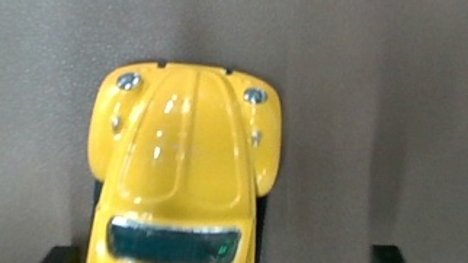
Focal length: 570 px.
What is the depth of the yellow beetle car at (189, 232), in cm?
12.4
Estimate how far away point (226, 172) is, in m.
0.127
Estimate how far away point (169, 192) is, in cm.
12.3
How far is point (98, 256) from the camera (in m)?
0.121
